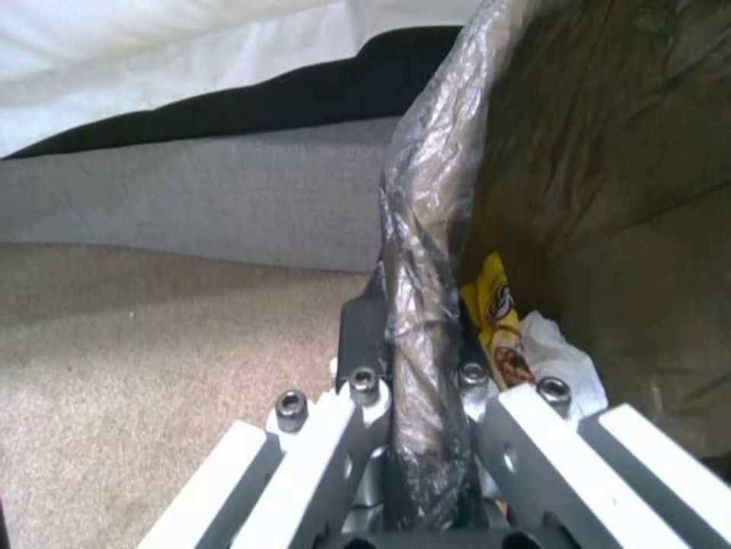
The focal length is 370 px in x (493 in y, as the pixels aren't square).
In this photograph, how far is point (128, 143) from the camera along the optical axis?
407mm

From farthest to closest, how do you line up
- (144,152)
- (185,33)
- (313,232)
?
(313,232), (144,152), (185,33)

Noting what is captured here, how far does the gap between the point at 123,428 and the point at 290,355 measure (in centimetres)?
21.7

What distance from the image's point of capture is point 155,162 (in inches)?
17.68

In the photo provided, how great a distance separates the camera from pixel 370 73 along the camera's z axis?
15.49 inches

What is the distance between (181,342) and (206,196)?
0.523ft

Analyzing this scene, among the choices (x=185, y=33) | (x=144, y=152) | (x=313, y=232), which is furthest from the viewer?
(x=313, y=232)

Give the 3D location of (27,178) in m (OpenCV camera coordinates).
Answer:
(-0.445, -0.100, 0.481)

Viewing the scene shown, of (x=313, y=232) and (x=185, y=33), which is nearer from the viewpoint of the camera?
(x=185, y=33)

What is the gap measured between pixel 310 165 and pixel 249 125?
3.10 inches

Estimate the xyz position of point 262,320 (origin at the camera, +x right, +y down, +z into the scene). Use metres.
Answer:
(-0.147, 0.045, 0.535)

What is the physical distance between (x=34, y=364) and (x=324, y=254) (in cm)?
40.7

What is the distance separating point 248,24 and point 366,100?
6.32 inches

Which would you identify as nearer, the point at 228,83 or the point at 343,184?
the point at 228,83

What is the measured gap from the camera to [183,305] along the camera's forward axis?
0.540m

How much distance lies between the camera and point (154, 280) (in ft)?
1.828

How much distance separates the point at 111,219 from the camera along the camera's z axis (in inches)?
20.84

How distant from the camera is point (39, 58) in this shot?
27.9 centimetres

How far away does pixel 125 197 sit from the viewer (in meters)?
0.497

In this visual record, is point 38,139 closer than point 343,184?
Yes

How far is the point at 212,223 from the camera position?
51.8cm

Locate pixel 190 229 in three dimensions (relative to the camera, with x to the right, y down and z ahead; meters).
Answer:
(-0.250, -0.053, 0.531)

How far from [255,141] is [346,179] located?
0.115 meters
